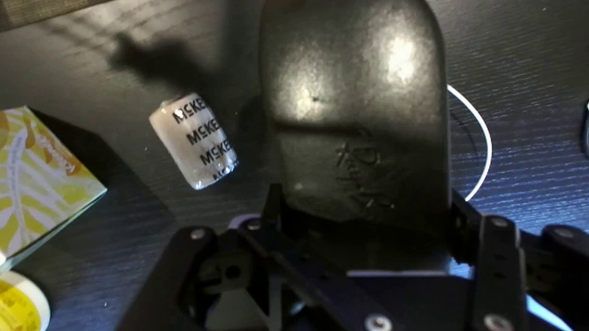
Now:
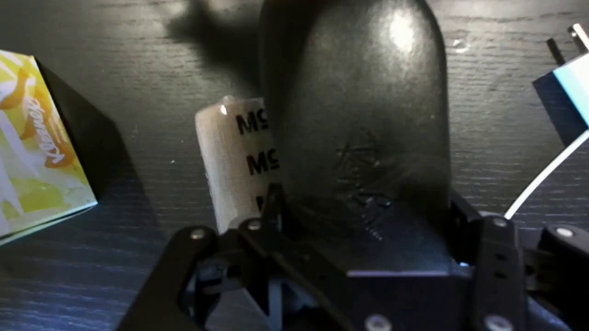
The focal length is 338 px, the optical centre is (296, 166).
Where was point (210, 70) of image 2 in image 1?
[148, 83]
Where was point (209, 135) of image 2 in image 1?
[161, 129]
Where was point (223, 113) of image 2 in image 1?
[164, 112]
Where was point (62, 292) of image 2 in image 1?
[106, 251]
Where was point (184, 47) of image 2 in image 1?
[125, 72]
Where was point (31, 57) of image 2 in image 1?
[24, 106]
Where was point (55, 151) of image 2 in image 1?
[68, 164]
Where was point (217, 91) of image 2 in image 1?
[158, 97]
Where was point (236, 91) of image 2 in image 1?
[170, 94]
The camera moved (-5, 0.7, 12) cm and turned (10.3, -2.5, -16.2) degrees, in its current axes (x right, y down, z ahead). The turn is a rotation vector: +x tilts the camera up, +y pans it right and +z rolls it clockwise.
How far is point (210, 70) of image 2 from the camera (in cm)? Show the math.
In image 1: (148, 83)
Lens distortion: small
Corrected for the turn = (148, 83) rotated by (-10.3, 2.5, 16.2) degrees = (189, 112)
Shift in y = 112 - 70 = 42 px
Pixels from centre = 112 - 166 = -54 px
Depth = (focal length · move down - pixels from centre · move ahead) / shift = (338 · 0.7 - (-54) · 12) / 42 = (236.6 - (-648)) / 42 = 884.6 / 42 = 21.1 cm
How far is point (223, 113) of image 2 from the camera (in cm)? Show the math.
In image 1: (164, 112)
Lens distortion: small
Corrected for the turn = (164, 112) rotated by (-10.3, 2.5, 16.2) degrees = (194, 141)
Shift in x = 194 - 223 = -29 px
Pixels from centre = 194 - 296 = -102 px
Depth = (focal length · move right - pixels from centre · move ahead) / shift = (338 · (-5) - (-102) · 12) / (-29) = (-1690 - (-1224)) / (-29) = -466 / (-29) = 16.1 cm
